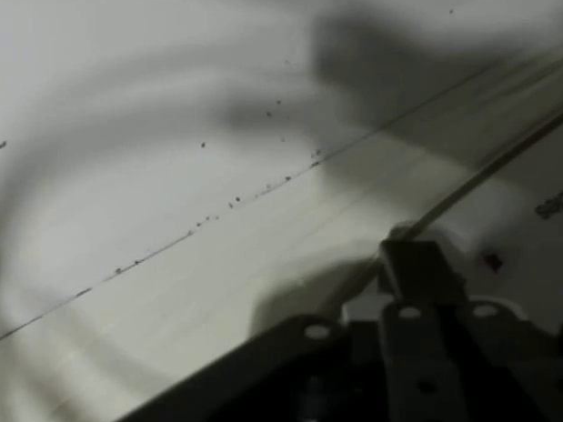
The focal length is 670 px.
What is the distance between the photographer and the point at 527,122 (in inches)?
7.92

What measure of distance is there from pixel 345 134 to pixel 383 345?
0.097 meters

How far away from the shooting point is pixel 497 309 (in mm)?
128

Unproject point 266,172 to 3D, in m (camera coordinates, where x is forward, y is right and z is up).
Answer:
(0.200, -0.004, 0.012)

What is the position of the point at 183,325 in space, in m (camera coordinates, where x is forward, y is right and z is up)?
(0.187, -0.027, -0.032)

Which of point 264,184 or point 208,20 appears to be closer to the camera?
point 208,20

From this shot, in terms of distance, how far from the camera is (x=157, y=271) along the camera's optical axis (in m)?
0.197

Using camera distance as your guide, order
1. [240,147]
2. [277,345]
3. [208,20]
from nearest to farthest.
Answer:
[277,345]
[208,20]
[240,147]

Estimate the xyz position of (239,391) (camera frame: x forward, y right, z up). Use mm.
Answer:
(103, -6, -28)

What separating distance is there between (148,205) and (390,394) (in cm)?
11.2

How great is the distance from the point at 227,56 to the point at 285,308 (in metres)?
0.071

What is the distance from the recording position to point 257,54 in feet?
0.594

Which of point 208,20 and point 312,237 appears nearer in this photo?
point 208,20

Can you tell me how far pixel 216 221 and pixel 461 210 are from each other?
0.236 feet

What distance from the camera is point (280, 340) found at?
118 millimetres

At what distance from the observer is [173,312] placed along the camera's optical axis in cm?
19.0

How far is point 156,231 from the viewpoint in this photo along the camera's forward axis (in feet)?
0.643

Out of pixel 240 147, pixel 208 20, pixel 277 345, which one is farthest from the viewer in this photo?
pixel 240 147

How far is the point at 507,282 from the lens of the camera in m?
0.177

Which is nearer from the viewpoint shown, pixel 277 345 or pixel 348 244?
pixel 277 345

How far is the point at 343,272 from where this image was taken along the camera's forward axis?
0.188 metres
